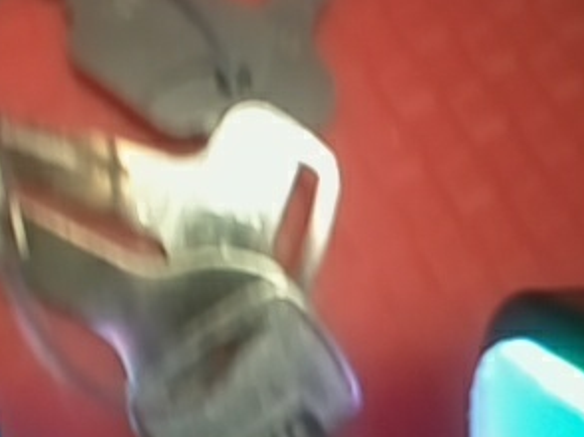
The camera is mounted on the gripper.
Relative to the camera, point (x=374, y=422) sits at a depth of nine centimetres.
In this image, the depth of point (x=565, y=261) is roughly ten centimetres.
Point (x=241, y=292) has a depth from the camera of eight centimetres.
